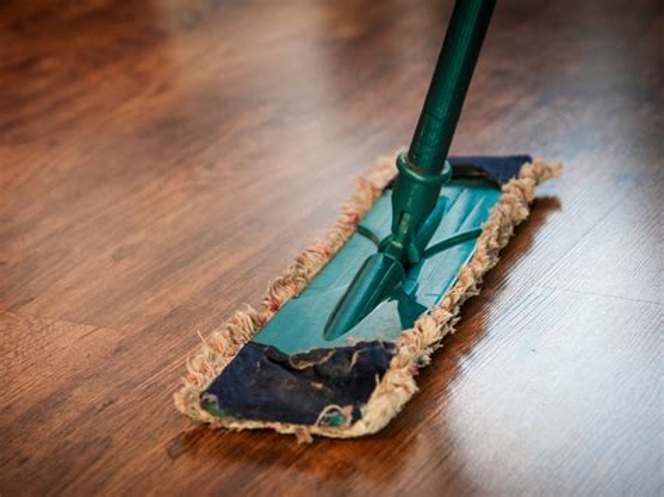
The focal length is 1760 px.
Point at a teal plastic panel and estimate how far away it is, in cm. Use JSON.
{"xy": [402, 300], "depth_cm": 144.6}
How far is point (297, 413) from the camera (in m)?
1.32
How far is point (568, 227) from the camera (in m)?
1.59
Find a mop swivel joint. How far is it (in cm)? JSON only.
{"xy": [412, 207], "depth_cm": 149.7}
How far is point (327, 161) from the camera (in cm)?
179.0
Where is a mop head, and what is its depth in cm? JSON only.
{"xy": [352, 366], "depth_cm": 134.6}
